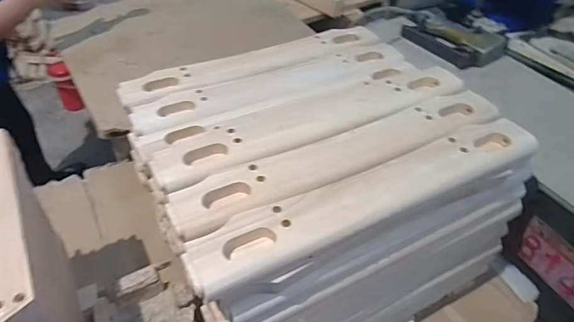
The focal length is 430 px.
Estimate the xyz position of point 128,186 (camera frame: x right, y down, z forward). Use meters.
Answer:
(-0.353, 0.057, 0.969)

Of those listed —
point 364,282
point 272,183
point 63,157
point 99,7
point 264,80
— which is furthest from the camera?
point 63,157

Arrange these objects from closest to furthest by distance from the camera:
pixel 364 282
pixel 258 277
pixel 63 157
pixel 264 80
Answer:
pixel 258 277 < pixel 364 282 < pixel 264 80 < pixel 63 157

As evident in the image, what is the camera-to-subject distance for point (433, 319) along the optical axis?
773mm

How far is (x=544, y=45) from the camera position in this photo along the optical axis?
128.1cm

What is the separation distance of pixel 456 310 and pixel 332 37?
564 mm

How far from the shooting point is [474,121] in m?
0.630

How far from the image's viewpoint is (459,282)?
0.779m

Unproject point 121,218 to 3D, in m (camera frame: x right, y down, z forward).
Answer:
(-0.346, 0.120, 0.905)

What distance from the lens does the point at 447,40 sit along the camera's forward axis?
97.3 centimetres

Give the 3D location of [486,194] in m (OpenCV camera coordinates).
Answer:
(0.285, 0.047, 0.619)

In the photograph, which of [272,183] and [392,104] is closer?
[272,183]

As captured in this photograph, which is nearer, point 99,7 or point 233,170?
point 233,170

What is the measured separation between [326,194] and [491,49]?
623 mm

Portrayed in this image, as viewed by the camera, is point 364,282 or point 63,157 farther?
point 63,157

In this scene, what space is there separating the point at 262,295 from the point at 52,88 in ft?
7.673

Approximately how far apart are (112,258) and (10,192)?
347 millimetres

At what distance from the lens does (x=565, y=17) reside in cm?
149.3

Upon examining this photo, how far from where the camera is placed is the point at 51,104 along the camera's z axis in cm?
234.5

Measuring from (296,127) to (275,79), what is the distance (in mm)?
182

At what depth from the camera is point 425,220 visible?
57.4 cm

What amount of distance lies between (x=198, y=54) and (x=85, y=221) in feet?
1.750

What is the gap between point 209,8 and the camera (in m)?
1.392
